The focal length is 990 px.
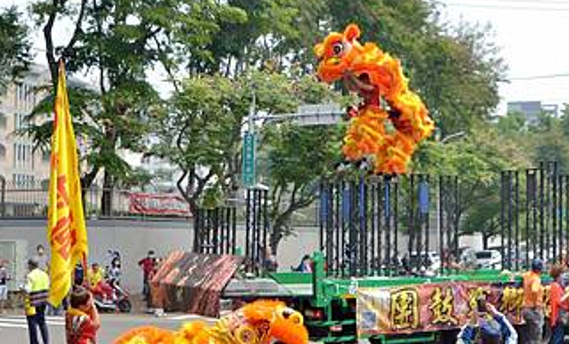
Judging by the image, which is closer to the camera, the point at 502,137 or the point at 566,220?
the point at 566,220

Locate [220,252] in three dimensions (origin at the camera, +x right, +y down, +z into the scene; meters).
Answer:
(-0.98, 1.23, 15.00)

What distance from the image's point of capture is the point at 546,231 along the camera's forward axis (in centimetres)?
1736

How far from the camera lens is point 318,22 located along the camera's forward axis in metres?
33.1

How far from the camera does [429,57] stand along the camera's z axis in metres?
35.3

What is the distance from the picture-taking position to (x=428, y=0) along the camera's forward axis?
122 feet

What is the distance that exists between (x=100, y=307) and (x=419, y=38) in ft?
52.4

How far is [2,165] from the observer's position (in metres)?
66.7

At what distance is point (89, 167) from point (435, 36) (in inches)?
579

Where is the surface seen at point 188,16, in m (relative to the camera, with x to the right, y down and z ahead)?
(-2.62, -4.24, 27.05)

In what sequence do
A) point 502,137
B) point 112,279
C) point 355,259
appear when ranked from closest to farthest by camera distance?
point 355,259 → point 112,279 → point 502,137

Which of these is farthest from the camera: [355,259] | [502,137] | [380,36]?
[502,137]

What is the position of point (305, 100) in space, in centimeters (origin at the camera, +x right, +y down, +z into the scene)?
(60, -204, 2820)

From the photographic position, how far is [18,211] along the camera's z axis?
29.4 metres

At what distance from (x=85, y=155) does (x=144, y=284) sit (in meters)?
4.02

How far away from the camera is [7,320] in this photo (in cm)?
2200

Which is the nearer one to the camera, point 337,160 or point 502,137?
point 337,160

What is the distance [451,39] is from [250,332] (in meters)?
30.7

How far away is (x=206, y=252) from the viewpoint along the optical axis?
1484cm

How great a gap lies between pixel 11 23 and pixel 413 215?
59.1 ft

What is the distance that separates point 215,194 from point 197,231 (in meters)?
10.1

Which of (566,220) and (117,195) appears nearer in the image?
(566,220)

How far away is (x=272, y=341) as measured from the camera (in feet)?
24.5
